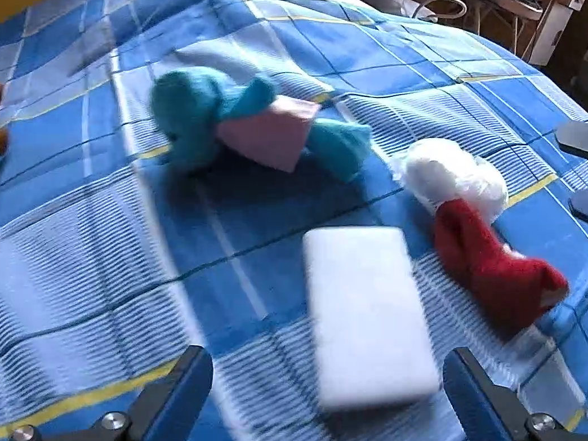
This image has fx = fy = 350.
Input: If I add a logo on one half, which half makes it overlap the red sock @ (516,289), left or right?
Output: right
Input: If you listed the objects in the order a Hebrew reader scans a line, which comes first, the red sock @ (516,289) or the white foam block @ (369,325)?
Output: the red sock
